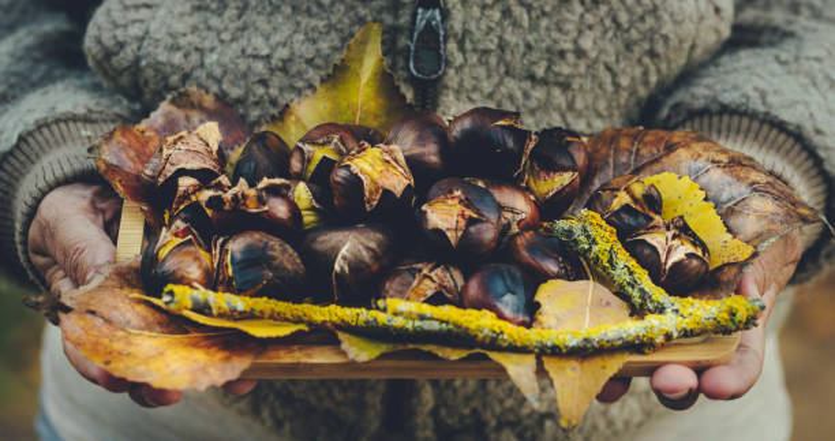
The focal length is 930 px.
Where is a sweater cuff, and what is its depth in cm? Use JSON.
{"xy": [775, 161], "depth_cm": 48.3}
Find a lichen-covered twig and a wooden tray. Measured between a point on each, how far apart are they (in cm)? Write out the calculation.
Lichen-covered twig: pixel (474, 322), depth ≈ 36.4 cm
Wooden tray: pixel (416, 365), depth ≈ 38.4 cm
Gap in the image plane ≈ 3.0 cm
Depth gap = 38.4 - 36.4 = 2.0 cm
Distance = sqrt(gap in the image plane^2 + depth gap^2) = sqrt(3.0^2 + 2.0^2) = 3.6 cm
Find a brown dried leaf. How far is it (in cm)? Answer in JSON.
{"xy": [711, 172], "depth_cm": 42.6}
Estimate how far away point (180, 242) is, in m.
0.39
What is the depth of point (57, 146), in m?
0.49
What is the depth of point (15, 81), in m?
0.55
